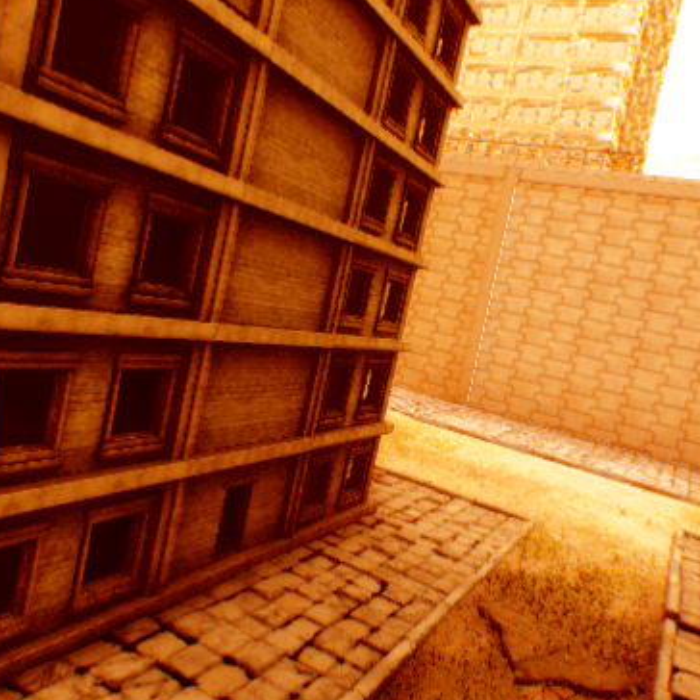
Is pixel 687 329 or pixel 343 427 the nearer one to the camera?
pixel 343 427

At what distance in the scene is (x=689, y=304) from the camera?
128ft

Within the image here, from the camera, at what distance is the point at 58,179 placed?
10.4 m

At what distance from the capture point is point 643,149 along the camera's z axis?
66933mm

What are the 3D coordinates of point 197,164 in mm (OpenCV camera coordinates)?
(-2935, -3642, 12314)

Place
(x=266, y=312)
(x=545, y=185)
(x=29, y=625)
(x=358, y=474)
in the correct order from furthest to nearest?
1. (x=545, y=185)
2. (x=358, y=474)
3. (x=266, y=312)
4. (x=29, y=625)

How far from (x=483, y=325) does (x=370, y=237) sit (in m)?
29.1

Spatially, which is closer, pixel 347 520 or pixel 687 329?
pixel 347 520

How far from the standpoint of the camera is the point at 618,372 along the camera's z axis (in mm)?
41195

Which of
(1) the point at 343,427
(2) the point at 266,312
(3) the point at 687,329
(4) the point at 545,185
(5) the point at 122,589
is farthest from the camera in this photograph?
(4) the point at 545,185

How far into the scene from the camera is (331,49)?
1556 cm

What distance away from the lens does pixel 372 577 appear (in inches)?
703

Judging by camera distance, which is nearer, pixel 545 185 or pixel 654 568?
pixel 654 568

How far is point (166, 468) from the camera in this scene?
13.5 m

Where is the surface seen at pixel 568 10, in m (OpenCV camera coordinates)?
(19.53, -30.25, 52.59)

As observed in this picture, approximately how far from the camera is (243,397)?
15799 millimetres

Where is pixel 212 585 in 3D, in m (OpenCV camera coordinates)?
(-3.34, 5.84, 15.81)

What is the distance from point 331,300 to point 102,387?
24.2 feet

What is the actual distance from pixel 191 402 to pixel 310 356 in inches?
186

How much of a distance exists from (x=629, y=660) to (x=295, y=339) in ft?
39.2

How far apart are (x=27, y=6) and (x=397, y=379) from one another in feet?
138

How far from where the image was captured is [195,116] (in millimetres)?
14175

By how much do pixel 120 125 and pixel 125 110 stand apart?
0.29m
